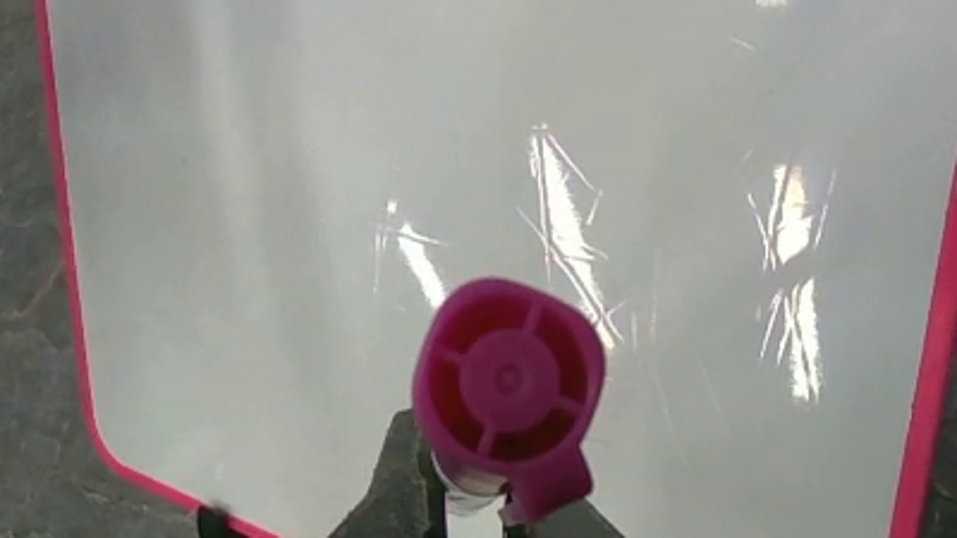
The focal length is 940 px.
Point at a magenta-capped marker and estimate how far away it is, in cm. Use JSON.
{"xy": [549, 383], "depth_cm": 7.7}
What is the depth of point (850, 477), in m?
0.23
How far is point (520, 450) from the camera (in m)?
0.08
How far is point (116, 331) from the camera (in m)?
0.40
